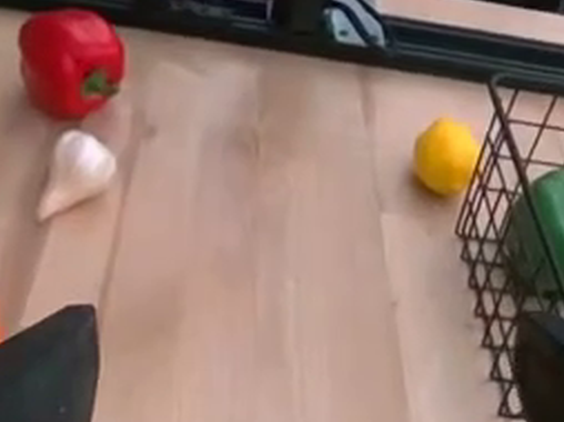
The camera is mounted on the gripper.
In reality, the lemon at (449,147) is 4.9 centimetres wide.
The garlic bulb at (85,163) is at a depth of 48.2 centimetres.
